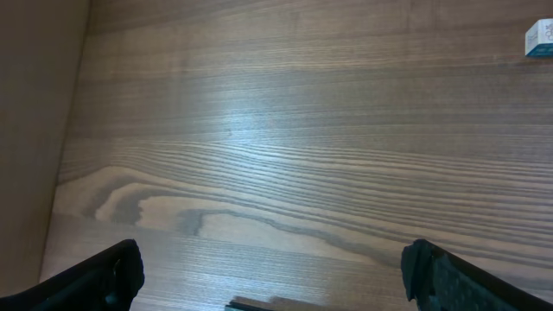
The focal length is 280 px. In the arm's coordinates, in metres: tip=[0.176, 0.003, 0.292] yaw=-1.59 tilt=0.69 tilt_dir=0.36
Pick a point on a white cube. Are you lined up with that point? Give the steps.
White cube: pixel (540, 33)
Spot straight below the gripper: (341, 219)
Error right in the picture ≈ 0.234 m
Error up in the picture ≈ 0.214 m
Picture right, in the arm's axes = (cos(yaw), sin(yaw)) = (cos(-1.59), sin(-1.59)) = (-0.019, -1.000)
Picture up, in the arm's axes = (-sin(yaw), cos(yaw)) = (1.000, -0.019)
Move = error right * picture right + error up * picture up = 0.234 * (-0.019, -1.000) + 0.214 * (1.000, -0.019) = (0.210, -0.238) m
Goal = tip + move = (0.176, 0.003) + (0.210, -0.238) = (0.386, -0.235) m
Length of the move = sqrt(0.210^2 + (-0.238)^2) = 0.317 m
Lined up (within 0.02 m)? 0.317 >= 0.02, so no
